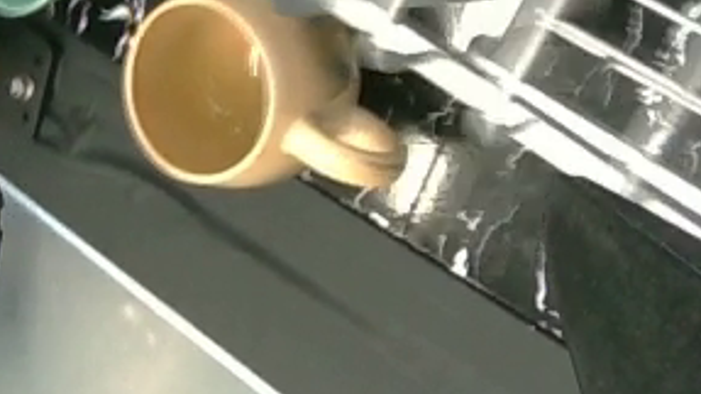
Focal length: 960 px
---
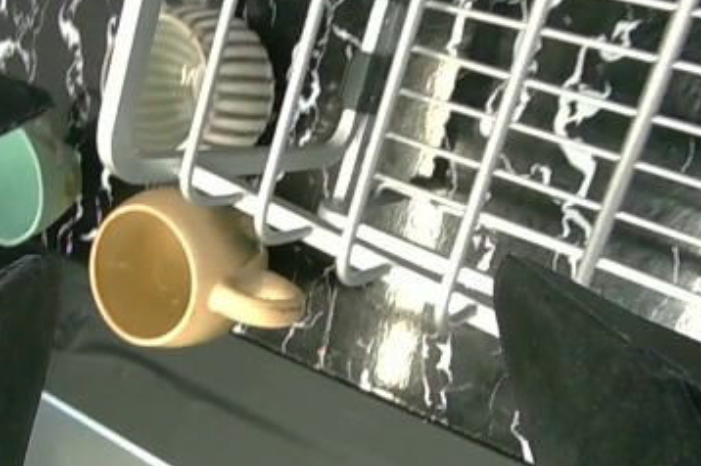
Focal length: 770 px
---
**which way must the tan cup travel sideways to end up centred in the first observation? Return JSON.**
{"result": "right"}

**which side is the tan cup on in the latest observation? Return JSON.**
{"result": "left"}

